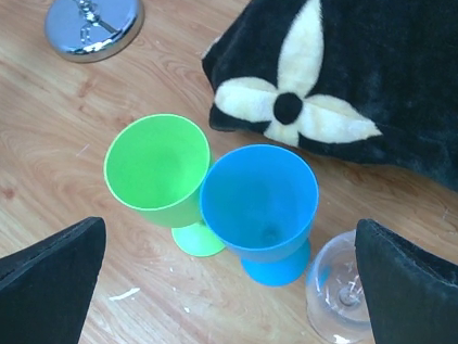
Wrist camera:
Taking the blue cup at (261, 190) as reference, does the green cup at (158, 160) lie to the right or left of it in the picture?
left
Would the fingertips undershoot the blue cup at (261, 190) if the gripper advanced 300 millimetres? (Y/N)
N
